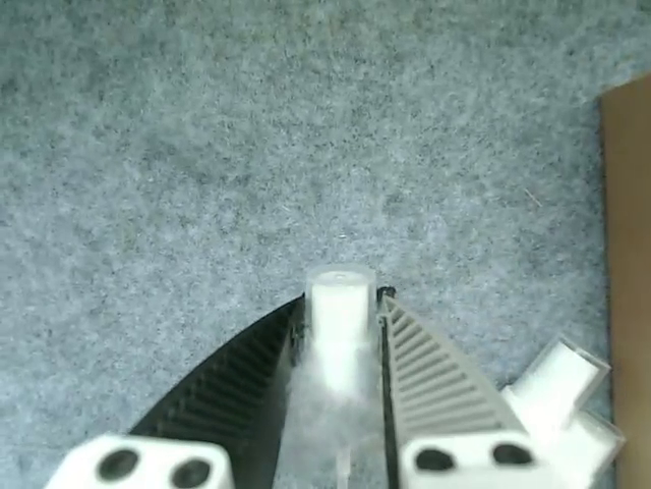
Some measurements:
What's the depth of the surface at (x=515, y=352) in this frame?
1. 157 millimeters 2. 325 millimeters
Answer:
1
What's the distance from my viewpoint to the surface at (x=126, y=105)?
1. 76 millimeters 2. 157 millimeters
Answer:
2
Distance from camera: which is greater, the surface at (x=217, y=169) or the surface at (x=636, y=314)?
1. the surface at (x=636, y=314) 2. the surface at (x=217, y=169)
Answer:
2
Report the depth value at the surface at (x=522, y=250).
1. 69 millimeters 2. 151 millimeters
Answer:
2
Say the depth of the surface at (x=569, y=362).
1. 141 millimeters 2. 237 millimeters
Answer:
1
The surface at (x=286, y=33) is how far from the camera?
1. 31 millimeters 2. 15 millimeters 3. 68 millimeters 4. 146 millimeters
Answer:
4
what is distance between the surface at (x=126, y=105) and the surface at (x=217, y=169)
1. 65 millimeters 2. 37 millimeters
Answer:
2
